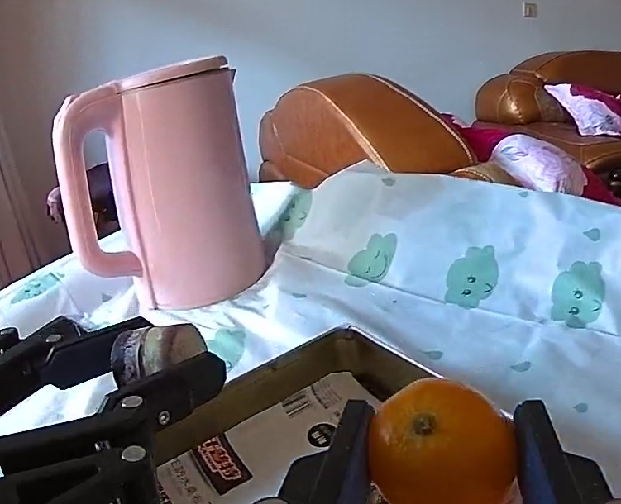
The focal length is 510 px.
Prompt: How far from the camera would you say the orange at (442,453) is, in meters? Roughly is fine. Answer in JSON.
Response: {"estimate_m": 0.09}

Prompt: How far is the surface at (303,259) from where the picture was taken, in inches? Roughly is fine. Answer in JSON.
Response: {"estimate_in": 19}

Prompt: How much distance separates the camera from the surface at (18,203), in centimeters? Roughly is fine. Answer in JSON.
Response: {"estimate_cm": 189}

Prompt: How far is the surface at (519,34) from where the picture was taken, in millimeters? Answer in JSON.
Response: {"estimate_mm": 2551}

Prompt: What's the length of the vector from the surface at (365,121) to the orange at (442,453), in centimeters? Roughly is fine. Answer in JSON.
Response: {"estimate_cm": 131}

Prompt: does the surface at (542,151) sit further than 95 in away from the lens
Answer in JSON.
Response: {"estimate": false}

